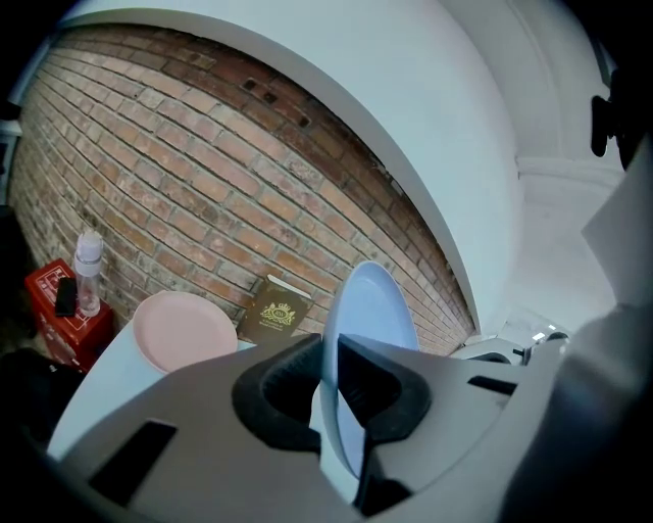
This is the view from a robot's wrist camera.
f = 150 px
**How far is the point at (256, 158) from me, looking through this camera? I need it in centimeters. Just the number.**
33.7

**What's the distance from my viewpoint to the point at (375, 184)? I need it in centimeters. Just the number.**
47.1

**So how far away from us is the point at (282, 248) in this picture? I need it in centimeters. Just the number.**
42.9

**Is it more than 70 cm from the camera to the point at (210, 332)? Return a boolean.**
false

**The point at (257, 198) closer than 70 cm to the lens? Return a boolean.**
true

